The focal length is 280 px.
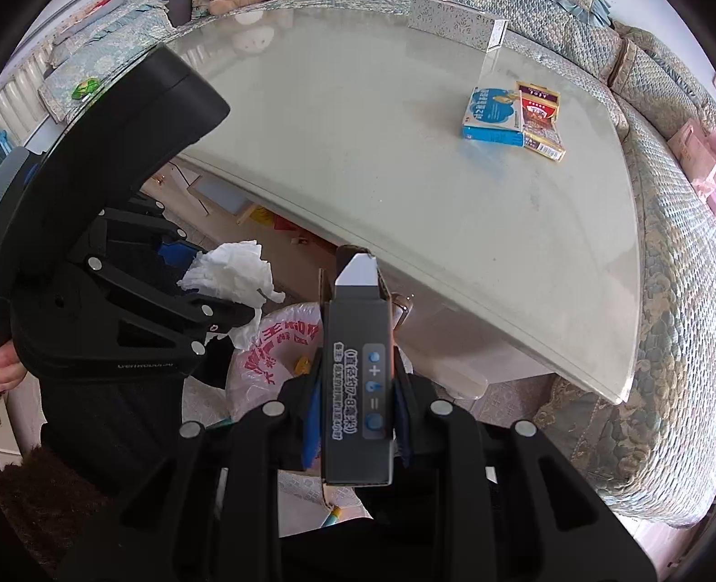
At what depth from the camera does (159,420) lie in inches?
9.63

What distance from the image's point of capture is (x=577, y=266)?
185mm

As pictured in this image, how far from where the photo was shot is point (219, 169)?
8.82 inches

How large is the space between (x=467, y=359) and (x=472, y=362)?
0.038ft

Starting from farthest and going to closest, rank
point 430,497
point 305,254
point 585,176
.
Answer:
point 305,254 → point 430,497 → point 585,176

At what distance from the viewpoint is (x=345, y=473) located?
0.265 ft

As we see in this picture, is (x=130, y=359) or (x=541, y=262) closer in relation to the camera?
(x=130, y=359)

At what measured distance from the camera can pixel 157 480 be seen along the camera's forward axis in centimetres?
4.3

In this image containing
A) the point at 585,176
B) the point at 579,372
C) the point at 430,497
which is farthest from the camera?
the point at 430,497

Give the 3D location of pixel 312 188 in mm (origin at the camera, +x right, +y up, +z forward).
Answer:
(-36, 81, 209)

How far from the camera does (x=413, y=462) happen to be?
6.3 centimetres

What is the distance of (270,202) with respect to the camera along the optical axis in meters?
0.215

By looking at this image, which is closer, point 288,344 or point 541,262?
point 541,262

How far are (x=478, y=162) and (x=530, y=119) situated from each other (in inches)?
4.53

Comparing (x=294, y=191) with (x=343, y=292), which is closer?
(x=343, y=292)

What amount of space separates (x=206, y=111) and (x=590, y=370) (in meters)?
0.263

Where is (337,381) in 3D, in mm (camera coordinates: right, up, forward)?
(-7, -31, 92)

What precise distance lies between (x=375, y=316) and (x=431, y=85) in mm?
335

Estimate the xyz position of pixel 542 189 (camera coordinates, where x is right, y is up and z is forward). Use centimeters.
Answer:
(17.8, 9.8, 21.3)

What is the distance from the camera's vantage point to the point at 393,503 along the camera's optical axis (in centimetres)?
31.8

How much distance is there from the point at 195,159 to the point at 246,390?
30.4 cm

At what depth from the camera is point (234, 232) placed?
2.036 ft

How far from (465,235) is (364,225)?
75 mm
